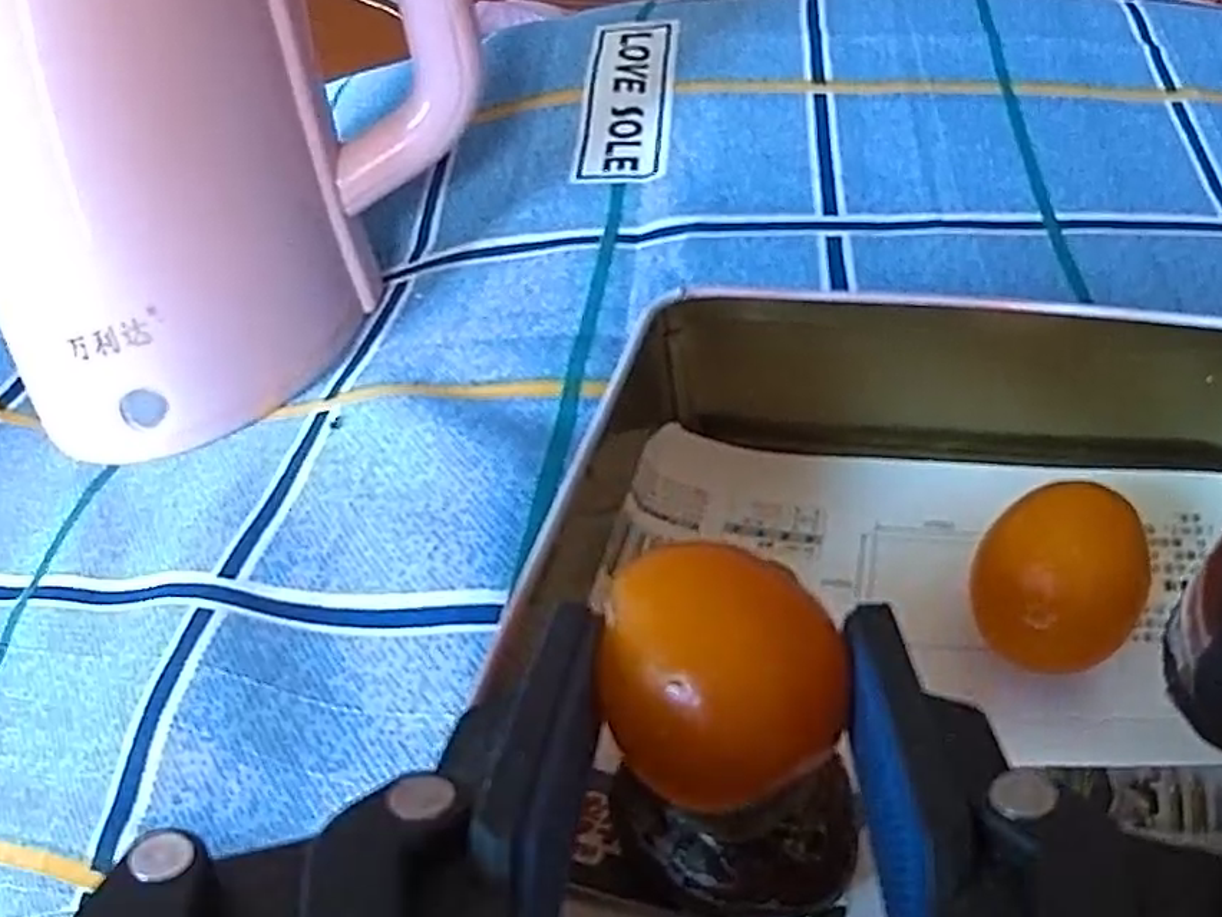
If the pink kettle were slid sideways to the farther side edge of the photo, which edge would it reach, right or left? right
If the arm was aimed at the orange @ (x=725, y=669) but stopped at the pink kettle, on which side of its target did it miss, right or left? left
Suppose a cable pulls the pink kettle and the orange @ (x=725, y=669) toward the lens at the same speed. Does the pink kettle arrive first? no
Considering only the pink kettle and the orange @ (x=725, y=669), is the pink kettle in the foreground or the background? the background
